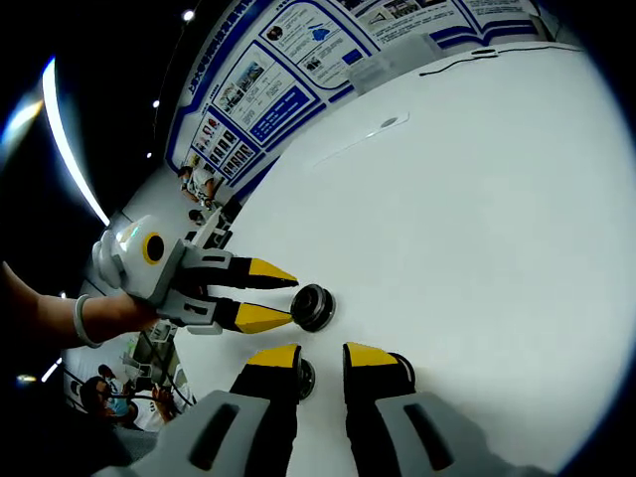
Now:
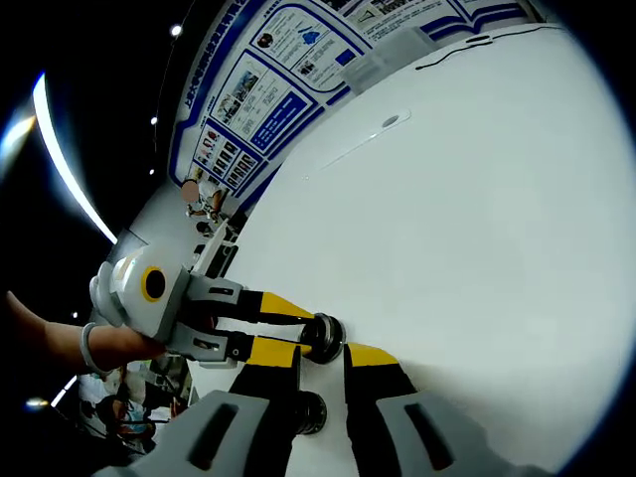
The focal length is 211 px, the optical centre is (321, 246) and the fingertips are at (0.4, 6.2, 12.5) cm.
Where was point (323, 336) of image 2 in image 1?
[314, 306]
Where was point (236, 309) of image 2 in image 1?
[226, 274]
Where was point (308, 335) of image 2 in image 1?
[299, 304]
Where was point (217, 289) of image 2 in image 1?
[209, 257]
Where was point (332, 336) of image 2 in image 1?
[323, 304]
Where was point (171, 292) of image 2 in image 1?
[168, 257]
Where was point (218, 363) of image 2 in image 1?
[205, 326]
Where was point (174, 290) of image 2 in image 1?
[171, 256]
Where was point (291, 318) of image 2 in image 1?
[276, 281]
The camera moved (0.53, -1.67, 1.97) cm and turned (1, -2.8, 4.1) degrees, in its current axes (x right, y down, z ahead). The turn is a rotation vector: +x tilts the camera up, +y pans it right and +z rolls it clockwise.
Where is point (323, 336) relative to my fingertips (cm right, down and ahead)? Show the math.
Match in image 1: (314, 306)
Lens distortion: too large to triangulate
Depth by eye ≈ 15.5 cm
Right of the camera ≈ 0.1 cm
Down from the camera ≈ 7.1 cm
Offset = (right, down, depth) − fingertips = (0.1, 7.1, 15.5) − (0.4, 6.2, 12.5) = (-0.3, 0.9, 3.0) cm
If I closed now, would that point be between the fingertips? no
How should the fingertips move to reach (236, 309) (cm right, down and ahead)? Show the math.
Match in image 1: (226, 274)
Lens distortion: too large to triangulate
Depth by eye ≈ 16.7 cm
Right of the camera ≈ -7.5 cm
Down from the camera ≈ 5.5 cm
Offset = (right, down, depth) − fingertips = (-7.5, 5.5, 16.7) − (0.4, 6.2, 12.5) = (-7.9, -0.7, 4.2) cm
If I closed now, would that point be between the fingertips? no
